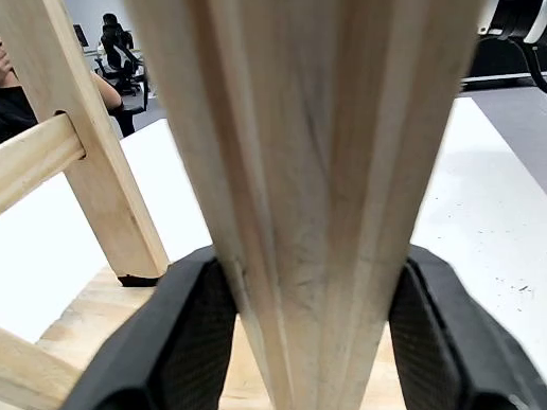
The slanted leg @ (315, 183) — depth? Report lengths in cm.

Approx. 6 centimeters

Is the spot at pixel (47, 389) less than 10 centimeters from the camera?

Nope

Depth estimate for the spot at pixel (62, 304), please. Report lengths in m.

Approx. 0.26 meters

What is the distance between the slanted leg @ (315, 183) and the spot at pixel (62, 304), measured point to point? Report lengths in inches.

Approx. 11 inches

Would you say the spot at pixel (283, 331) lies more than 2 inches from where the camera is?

Yep

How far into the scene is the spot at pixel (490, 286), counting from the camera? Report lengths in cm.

Approx. 21 centimeters

